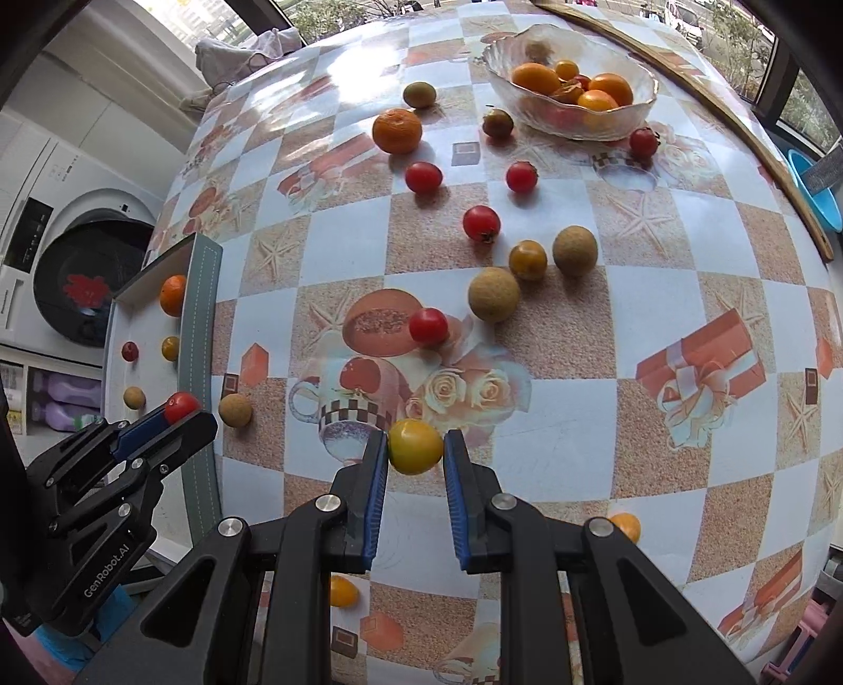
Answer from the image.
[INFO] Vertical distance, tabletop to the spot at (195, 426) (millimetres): 72
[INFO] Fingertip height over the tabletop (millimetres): 40
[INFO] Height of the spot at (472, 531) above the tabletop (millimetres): 94
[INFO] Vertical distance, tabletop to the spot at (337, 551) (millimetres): 108
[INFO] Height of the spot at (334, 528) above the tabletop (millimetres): 103
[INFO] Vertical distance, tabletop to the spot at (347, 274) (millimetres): 0
